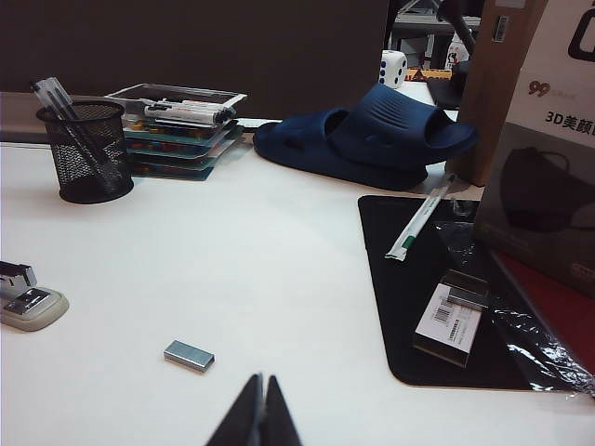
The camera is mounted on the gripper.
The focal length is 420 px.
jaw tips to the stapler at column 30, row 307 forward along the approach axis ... 17 cm.
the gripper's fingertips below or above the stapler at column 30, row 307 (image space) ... Below.
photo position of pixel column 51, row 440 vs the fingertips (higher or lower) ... Lower.
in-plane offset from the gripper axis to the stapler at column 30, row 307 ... Left 20 cm / down 14 cm.
